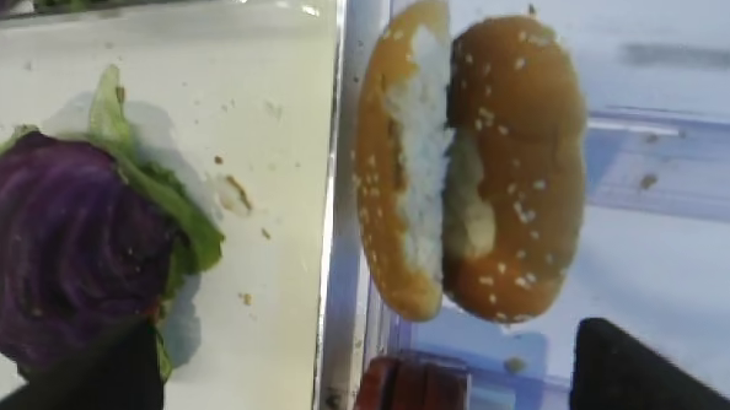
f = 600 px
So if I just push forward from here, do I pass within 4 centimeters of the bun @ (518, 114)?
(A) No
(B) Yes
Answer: (A) No
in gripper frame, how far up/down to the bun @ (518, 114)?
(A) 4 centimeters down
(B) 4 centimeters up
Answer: (B) 4 centimeters up
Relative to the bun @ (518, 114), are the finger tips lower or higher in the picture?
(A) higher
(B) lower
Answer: (B) lower
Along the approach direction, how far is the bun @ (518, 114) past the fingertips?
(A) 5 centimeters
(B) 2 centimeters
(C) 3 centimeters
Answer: (A) 5 centimeters
